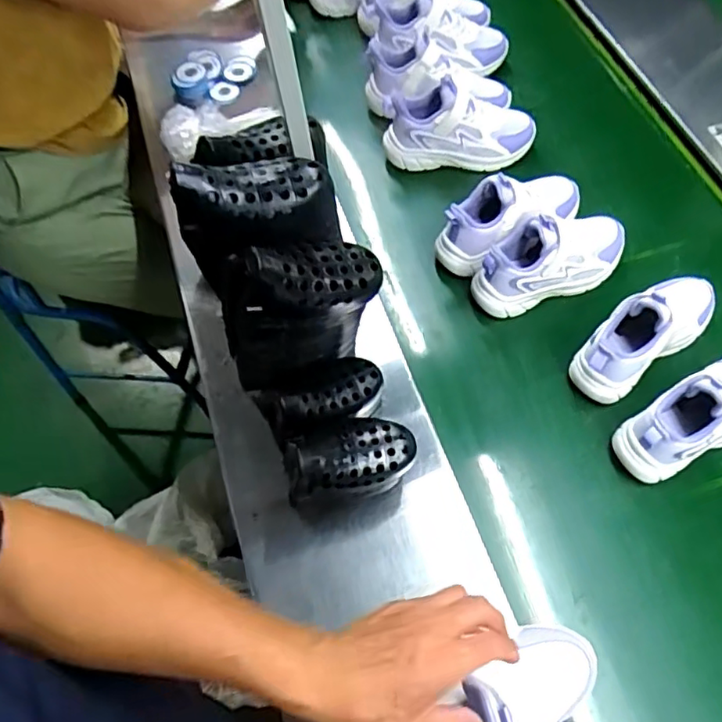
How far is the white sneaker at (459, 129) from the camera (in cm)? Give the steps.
Edges: (382, 136), (536, 135)
Actual span parallel to the image plane: about 22.9 cm
Span in the image = sqrt((536 - 382)^2 + (136 - 135)^2) = 154 px
Focal length: about 580 px
Distance = focal length * actual span / span in the image = 580 * 22.9 / 154 = 86.2 cm
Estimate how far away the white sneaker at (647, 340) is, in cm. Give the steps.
Edges: (575, 387), (709, 281)
Actual span parallel to the image plane: about 21.0 cm
Span in the image = sqrt((709 - 575)^2 + (387 - 281)^2) = 171 px
Distance = focal length * actual span / span in the image = 580 * 21.0 / 171 = 71.2 cm
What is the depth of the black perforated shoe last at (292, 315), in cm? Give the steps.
Edges: (220, 281), (383, 281)
Actual span parallel to the image plane: about 16.5 cm
Span in the image = 383 - 220 = 163 px
Distance = focal length * actual span / span in the image = 580 * 16.5 / 163 = 58.7 cm
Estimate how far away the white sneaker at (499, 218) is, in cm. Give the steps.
Edges: (435, 257), (572, 180)
Actual span parallel to the image plane: about 21.3 cm
Span in the image = sqrt((572 - 435)^2 + (257 - 180)^2) = 157 px
Distance = focal length * actual span / span in the image = 580 * 21.3 / 157 = 78.7 cm
